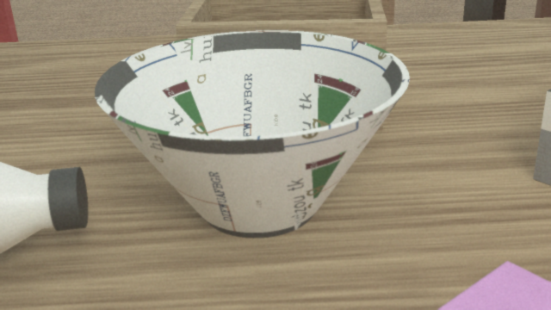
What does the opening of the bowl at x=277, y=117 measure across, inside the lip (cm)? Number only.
15.0
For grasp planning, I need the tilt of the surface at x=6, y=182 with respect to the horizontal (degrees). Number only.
35
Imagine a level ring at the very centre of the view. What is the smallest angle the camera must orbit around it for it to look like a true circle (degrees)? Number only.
63
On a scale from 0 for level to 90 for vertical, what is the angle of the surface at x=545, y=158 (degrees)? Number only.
90
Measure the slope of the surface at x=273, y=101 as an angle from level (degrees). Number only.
59
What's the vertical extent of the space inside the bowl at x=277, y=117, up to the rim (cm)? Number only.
7.0
